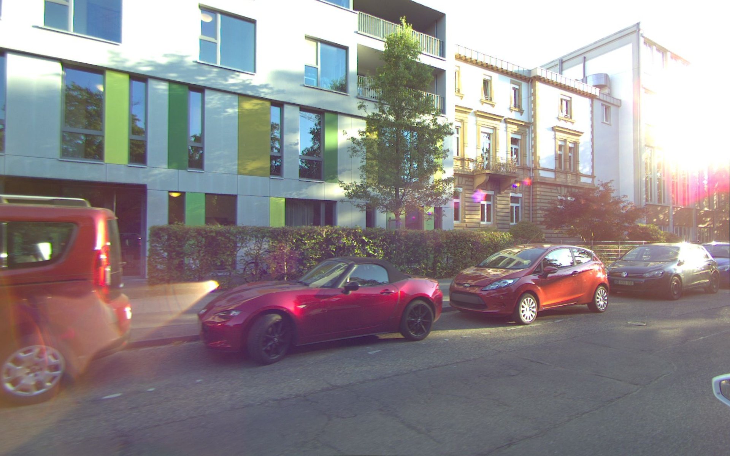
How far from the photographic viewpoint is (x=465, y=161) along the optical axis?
73.8 feet

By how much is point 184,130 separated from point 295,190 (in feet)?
15.0

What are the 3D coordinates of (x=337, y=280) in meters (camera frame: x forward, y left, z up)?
(5.18, 0.43, -0.66)

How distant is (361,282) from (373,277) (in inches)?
7.6

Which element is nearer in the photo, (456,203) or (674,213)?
(456,203)

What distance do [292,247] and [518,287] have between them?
6.96 metres

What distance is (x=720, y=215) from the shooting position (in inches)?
1346

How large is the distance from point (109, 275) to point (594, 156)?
3278 cm

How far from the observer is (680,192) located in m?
33.7

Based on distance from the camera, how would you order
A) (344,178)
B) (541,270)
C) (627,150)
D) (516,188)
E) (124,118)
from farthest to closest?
1. (627,150)
2. (516,188)
3. (344,178)
4. (124,118)
5. (541,270)

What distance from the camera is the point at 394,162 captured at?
14.5 m

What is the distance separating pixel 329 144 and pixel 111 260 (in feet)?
42.5

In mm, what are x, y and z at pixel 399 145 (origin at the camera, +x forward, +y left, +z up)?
(13596, -1151, 2974)

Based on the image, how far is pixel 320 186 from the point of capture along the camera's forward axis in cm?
1609

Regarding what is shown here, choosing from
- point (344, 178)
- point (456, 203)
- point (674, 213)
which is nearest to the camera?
point (344, 178)

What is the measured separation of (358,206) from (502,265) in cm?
1045

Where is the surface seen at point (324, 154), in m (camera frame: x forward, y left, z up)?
(16.17, 1.88, 3.16)

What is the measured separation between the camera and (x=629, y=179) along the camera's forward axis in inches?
1174

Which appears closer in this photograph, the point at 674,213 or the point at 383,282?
the point at 383,282

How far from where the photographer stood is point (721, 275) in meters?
12.4

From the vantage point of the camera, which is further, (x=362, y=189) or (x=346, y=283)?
(x=362, y=189)

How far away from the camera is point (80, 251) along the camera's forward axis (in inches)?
146

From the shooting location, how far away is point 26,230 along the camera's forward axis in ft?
15.1
